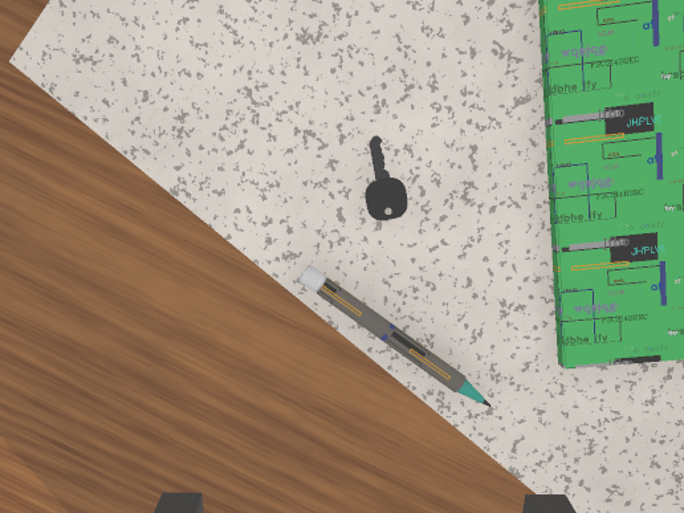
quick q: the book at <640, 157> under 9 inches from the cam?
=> Nope
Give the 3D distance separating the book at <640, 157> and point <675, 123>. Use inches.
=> Approximately 0.9 inches
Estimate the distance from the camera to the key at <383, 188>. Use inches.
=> Approximately 12.9 inches
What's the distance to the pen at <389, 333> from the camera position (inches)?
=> Approximately 12.9 inches
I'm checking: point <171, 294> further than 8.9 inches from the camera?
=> Yep
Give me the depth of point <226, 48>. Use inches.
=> Approximately 12.7 inches
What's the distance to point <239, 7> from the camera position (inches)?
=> Approximately 12.6 inches
